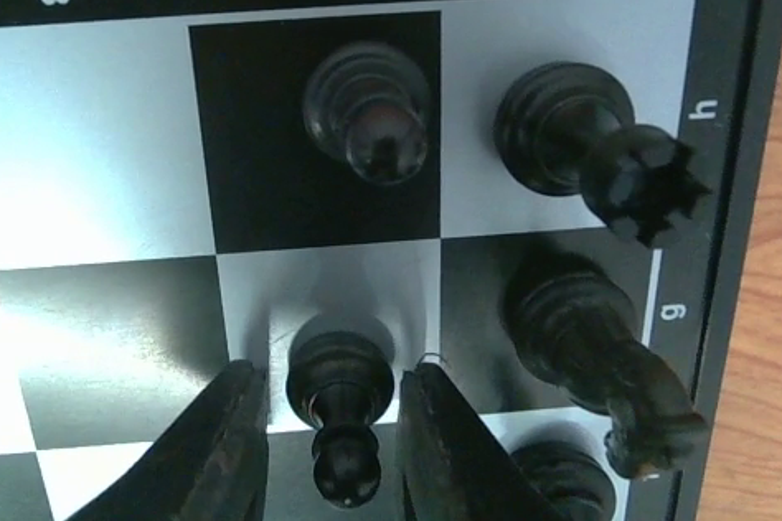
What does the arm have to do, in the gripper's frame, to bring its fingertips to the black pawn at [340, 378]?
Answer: Right 0.0 cm, then up 0.6 cm, then back 0.2 cm
